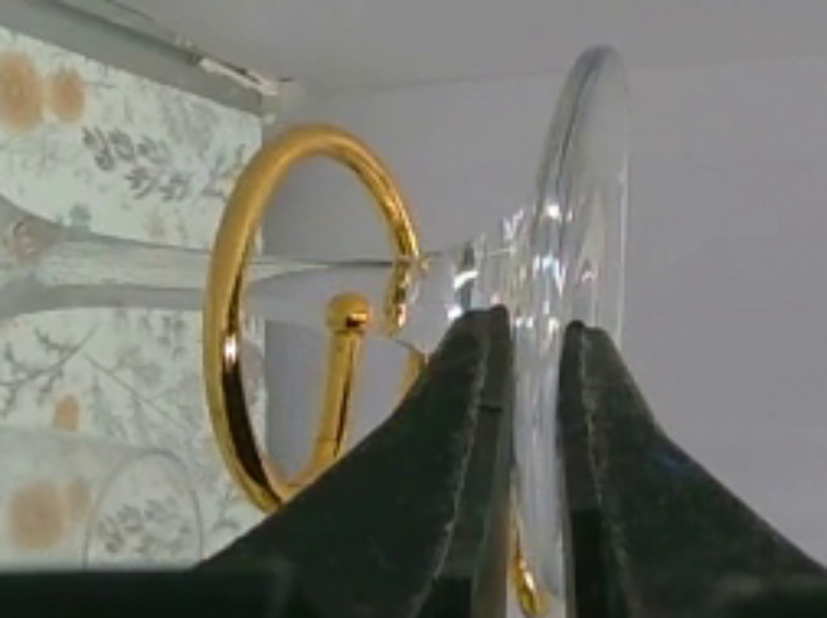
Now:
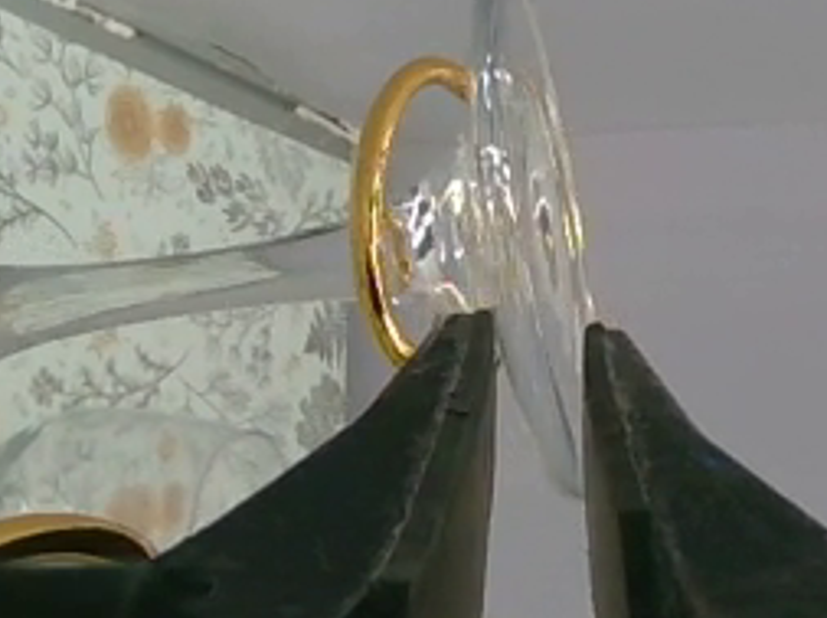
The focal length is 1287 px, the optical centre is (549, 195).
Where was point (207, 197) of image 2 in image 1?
[107, 164]
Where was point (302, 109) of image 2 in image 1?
[206, 61]
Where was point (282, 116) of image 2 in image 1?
[185, 70]
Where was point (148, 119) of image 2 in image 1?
[37, 86]
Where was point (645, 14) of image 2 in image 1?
out of view
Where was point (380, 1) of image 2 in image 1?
out of view
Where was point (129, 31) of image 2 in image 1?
out of view
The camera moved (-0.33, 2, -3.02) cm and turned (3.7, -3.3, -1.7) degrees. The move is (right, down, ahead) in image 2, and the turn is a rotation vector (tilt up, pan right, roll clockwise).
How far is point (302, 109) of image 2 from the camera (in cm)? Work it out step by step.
Same point in image 1: (206, 61)
Lens distortion: small
With the camera's turn undone = (206, 61) rotated by (-3.7, 3.3, 1.7) degrees = (289, 137)
Disparity in y = 137 − 109 = 28 px
Pixels from centre = 137 − 195 = -58 px
Depth = (focal length × move down − pixels from centre × move ahead) / disparity = (1287 × 2 − (-58) × (-3.02)) / 28 = (2574 − 175.16) / 28 = 2398.84 / 28 = 85.7 cm
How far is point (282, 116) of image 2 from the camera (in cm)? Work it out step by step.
Same point in image 1: (185, 70)
Lens distortion: small
With the camera's turn undone = (185, 70) rotated by (-3.7, 3.3, 1.7) degrees = (268, 145)
Disparity in y = 145 − 116 = 29 px
Pixels from centre = 145 − 195 = -50 px
Depth = (focal length × move down − pixels from centre × move ahead) / disparity = (1287 × 2 − (-50) × (-3.02)) / 29 = (2574 − 151) / 29 = 2423 / 29 = 83.6 cm
